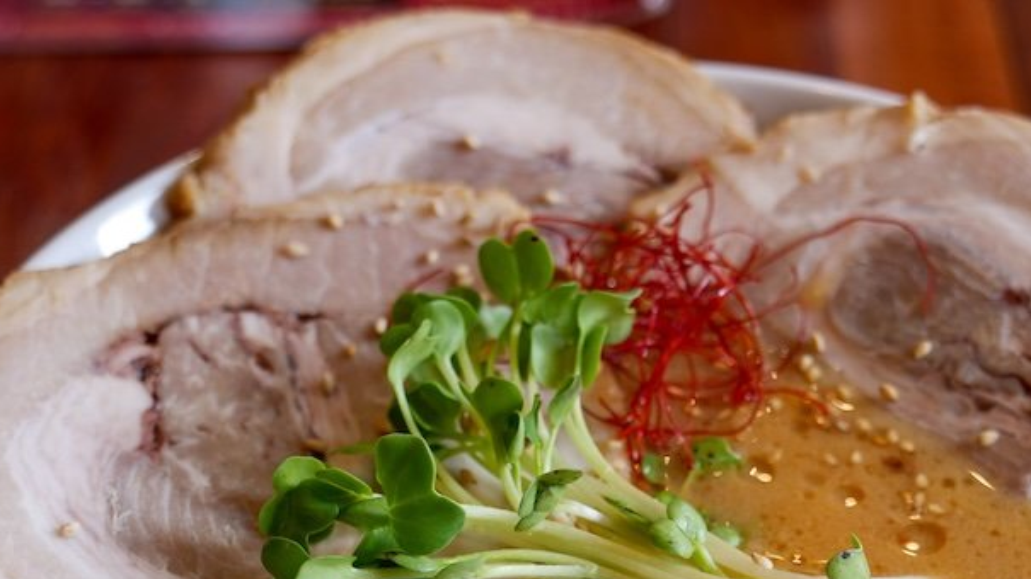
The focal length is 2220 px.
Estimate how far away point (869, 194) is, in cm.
33.2
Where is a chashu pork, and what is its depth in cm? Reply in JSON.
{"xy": [169, 482], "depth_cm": 30.0}
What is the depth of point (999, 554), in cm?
30.0
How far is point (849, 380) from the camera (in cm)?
32.1
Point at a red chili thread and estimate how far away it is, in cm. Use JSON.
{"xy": [689, 322], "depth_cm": 32.6}
